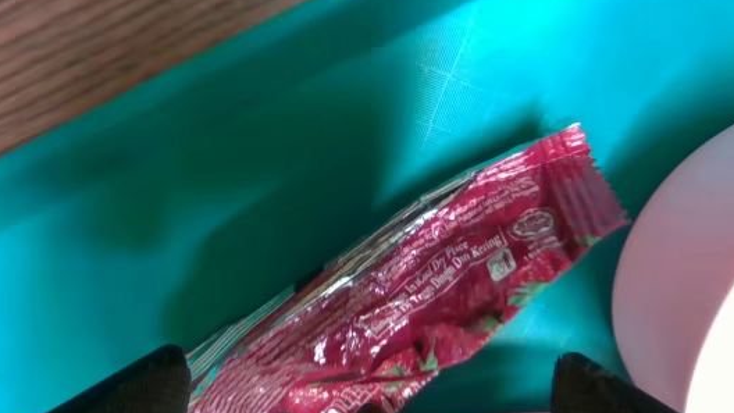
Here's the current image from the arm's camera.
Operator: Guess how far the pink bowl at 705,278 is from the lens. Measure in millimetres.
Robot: Approximately 85 mm
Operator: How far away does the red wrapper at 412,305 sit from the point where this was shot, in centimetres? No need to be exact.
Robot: Approximately 11 cm
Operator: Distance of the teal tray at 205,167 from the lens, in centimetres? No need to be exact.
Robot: Approximately 12 cm
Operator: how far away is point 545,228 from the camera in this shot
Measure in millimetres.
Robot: Approximately 108 mm
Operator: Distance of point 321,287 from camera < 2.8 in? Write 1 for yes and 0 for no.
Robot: 0
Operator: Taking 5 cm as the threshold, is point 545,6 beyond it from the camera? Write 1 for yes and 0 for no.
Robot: 1
